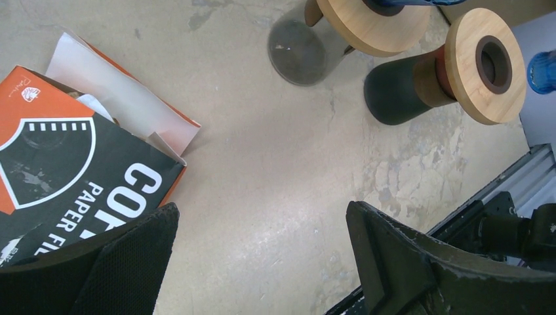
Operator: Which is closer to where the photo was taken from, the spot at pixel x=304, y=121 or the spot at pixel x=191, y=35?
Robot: The spot at pixel x=191, y=35
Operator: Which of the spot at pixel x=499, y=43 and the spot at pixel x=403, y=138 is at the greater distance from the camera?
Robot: The spot at pixel x=403, y=138
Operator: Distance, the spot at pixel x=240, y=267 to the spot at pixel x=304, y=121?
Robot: ~18.6 cm
